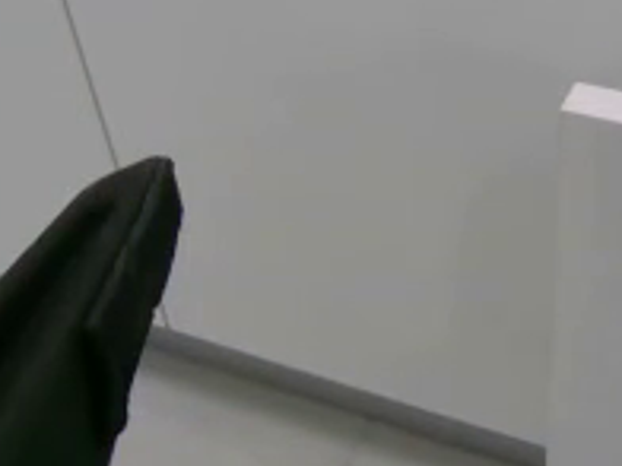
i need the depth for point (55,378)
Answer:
About 9.9 cm from the camera.
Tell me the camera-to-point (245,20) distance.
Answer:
59.8 cm or so.
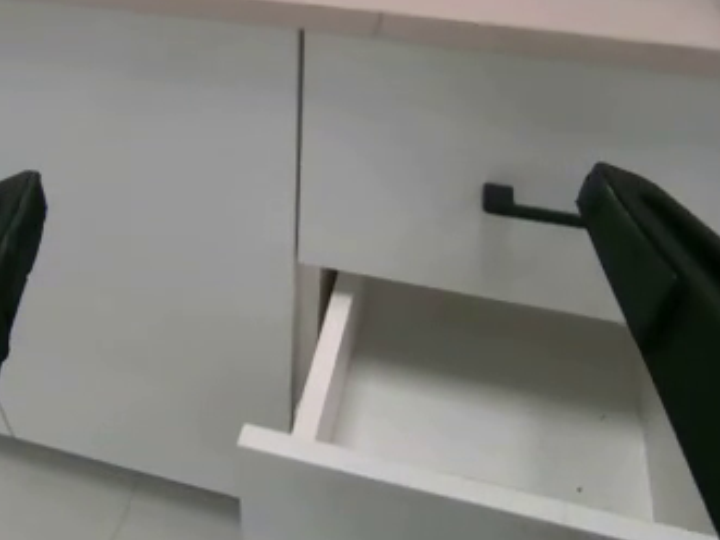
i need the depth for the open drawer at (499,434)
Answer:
About 68.2 cm from the camera.
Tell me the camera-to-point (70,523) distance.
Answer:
88.4 cm or so.
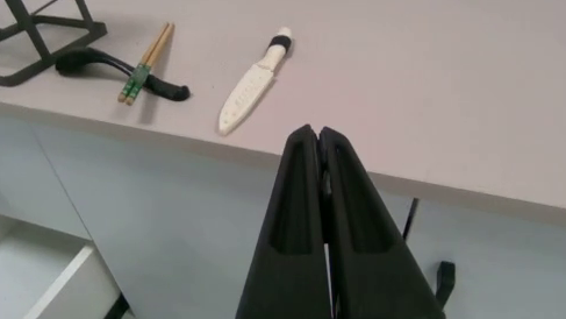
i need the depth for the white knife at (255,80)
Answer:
About 34.9 cm from the camera.
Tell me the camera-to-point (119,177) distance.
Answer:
39.9 cm or so.
